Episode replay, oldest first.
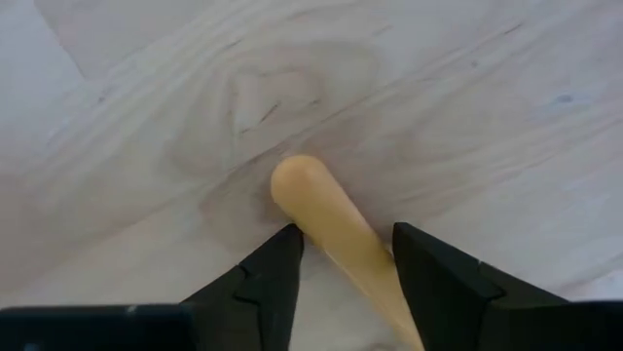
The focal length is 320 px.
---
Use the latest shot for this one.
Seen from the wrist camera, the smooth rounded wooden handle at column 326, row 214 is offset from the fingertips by 0.6 centimetres to the left.
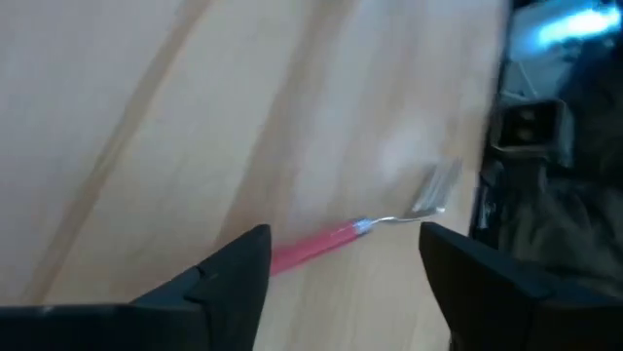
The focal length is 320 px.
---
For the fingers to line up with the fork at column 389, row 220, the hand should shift 3.7 centimetres to the right.
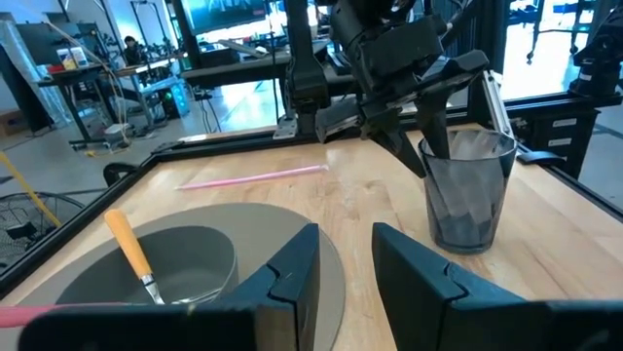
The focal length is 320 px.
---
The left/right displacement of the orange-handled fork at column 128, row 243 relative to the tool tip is 20.8 centimetres to the left.
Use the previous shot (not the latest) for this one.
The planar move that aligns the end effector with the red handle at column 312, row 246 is 1.1 centimetres to the left and 2.5 centimetres down.
